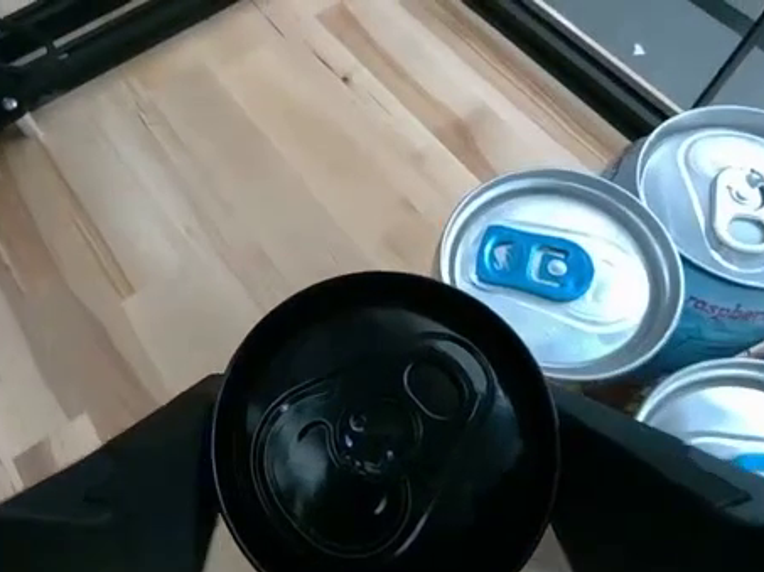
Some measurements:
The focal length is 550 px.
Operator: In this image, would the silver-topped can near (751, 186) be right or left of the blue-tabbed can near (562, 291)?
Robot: right
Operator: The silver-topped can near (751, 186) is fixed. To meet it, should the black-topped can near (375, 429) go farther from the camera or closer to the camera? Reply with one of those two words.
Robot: farther
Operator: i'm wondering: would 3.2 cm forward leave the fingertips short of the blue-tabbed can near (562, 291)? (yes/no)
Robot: no
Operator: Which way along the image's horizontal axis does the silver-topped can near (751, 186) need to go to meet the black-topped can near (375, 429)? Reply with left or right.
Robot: left
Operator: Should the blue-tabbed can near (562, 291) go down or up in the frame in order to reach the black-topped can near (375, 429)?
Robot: down
